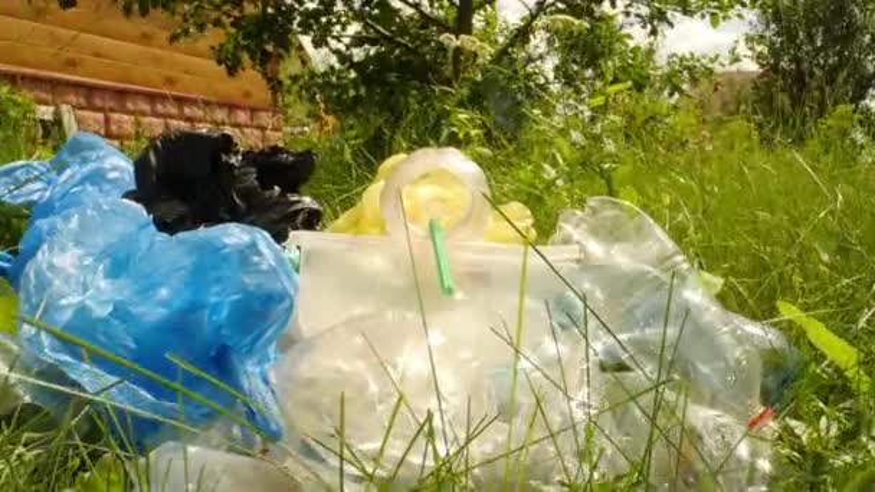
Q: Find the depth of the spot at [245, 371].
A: 4.7 ft
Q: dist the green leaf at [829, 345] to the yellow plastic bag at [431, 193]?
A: 1.2 ft
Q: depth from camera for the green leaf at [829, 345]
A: 4.6 ft
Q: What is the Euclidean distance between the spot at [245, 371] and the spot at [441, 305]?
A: 0.6 ft
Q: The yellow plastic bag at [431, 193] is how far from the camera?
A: 5.2 ft
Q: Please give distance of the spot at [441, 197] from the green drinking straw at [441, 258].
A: 0.4 ft
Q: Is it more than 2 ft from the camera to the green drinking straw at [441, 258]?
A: yes
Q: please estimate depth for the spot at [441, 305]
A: 4.8 ft
